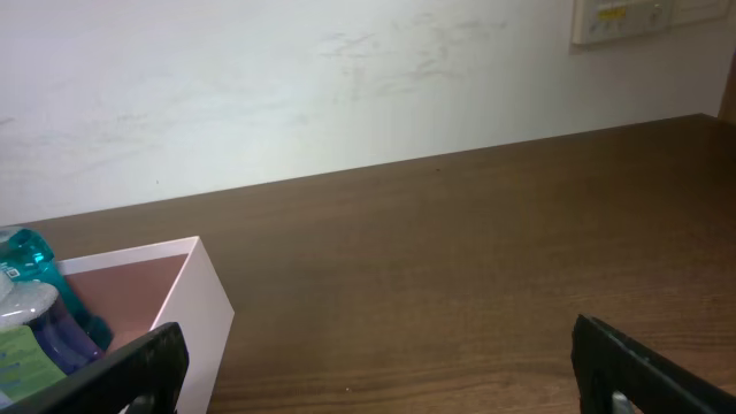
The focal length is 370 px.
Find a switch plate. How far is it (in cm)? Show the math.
Pixel: (610, 18)
Edge pixels: (574, 22), (669, 22)
Size in pixels = 669 - 574 = 95 px
Physical size ≈ 14.1 cm
Distance = focal length * physical size / size in pixels = 370 * 14.1 / 95 = 54.9 cm
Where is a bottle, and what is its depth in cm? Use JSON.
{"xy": [27, 253], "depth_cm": 29.0}
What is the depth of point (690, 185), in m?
0.433
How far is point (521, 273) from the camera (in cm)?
35.2
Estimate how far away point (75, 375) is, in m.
0.064
